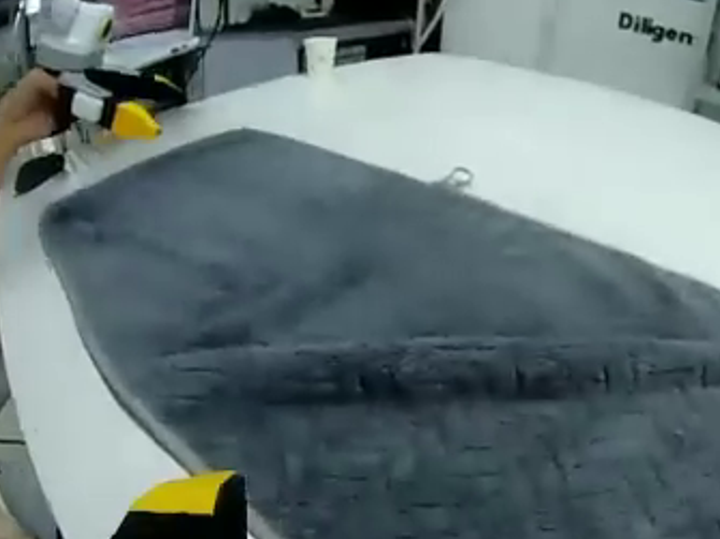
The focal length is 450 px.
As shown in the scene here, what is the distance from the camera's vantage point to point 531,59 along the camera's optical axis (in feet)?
7.729

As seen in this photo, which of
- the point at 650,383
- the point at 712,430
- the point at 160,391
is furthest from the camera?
the point at 160,391

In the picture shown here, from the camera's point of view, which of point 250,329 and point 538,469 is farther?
point 250,329

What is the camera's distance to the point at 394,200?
0.402 m

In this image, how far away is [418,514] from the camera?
172mm

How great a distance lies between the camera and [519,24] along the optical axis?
2302mm

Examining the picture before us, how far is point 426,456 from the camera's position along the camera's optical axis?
195mm

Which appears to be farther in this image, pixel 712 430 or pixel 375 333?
pixel 375 333

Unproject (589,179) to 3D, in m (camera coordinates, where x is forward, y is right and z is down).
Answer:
(0.444, 0.247, -0.102)

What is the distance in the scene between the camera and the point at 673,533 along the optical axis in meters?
0.137

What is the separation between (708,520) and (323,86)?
0.876m

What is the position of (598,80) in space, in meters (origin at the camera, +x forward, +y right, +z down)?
(2.267, 1.356, -1.165)

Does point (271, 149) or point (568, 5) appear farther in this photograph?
point (568, 5)

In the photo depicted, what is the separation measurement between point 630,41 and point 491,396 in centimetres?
269.4

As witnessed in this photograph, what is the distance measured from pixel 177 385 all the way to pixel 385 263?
0.166 metres

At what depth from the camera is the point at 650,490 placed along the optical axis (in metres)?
0.158

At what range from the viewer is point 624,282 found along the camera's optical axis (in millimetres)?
284

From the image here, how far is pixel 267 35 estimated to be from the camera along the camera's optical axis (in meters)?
2.200

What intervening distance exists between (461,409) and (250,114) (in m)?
0.626

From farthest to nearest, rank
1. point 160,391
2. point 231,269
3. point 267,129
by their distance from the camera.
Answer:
point 267,129 > point 231,269 > point 160,391

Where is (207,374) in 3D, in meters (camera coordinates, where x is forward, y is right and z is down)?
(0.246, -0.090, 0.058)

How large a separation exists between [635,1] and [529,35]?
0.675 m

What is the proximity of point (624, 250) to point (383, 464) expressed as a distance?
264 millimetres
